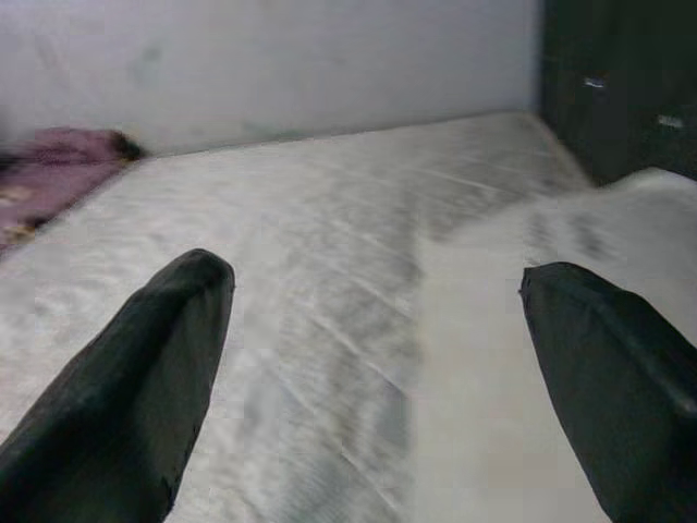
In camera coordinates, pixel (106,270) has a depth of 34.3 inches.
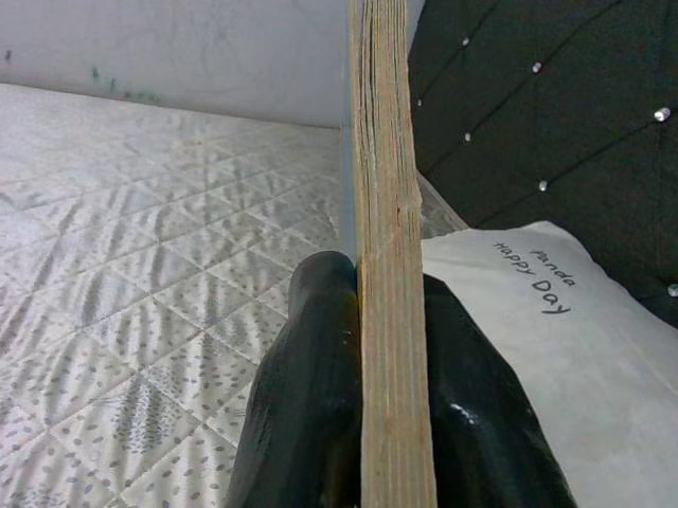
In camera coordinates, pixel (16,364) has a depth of 18.2 inches.
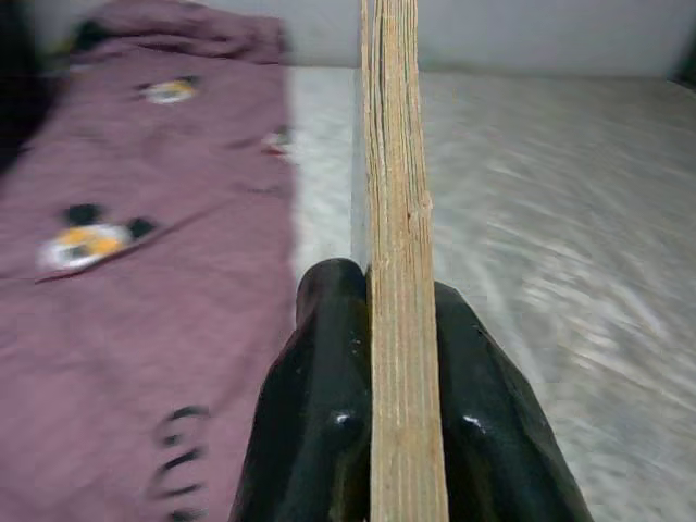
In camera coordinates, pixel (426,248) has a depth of 2.6 inches.
